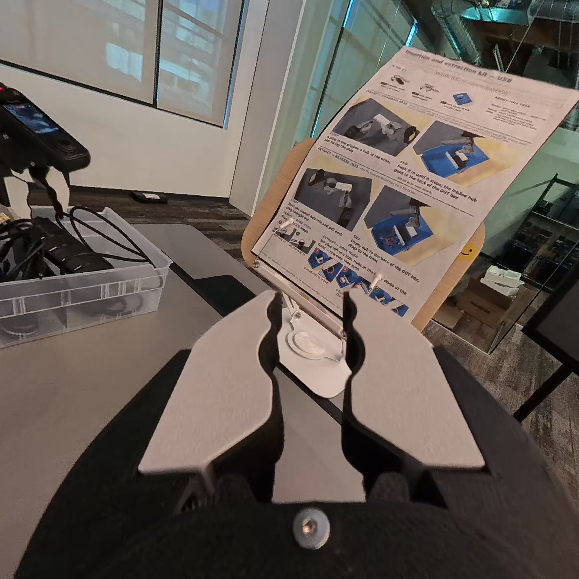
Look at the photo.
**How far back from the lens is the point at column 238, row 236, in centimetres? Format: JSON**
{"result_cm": 301.4}

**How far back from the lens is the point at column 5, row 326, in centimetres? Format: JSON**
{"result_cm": 40.3}

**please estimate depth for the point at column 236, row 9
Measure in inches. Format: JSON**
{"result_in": 118.1}

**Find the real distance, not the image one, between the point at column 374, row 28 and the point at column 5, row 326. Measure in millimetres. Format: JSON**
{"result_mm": 5303}

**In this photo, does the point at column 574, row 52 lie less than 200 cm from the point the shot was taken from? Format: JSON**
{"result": false}

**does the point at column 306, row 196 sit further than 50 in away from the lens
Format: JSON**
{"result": false}

